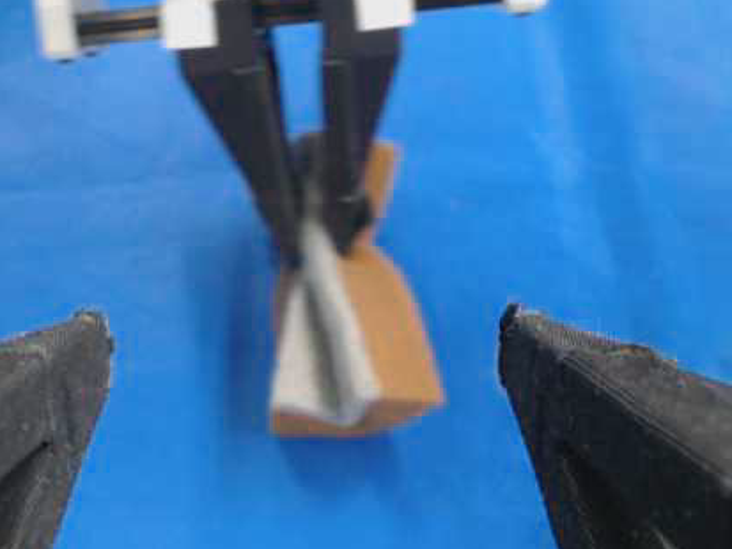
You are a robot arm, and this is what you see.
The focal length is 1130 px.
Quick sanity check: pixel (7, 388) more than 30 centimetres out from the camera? No
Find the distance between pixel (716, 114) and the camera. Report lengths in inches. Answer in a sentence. From the lens, pixel (716, 114) is about 16.9 inches away.
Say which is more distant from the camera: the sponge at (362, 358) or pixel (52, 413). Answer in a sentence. Measured from the camera, the farther of the sponge at (362, 358) and pixel (52, 413) is the sponge at (362, 358).
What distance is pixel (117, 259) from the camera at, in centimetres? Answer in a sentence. The camera sees pixel (117, 259) at a depth of 41.1 centimetres.
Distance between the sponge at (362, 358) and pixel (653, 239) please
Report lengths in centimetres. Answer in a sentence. Between the sponge at (362, 358) and pixel (653, 239), the distance is 13.9 centimetres.
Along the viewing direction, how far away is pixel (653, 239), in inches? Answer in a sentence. From the lens, pixel (653, 239) is about 15.8 inches away.
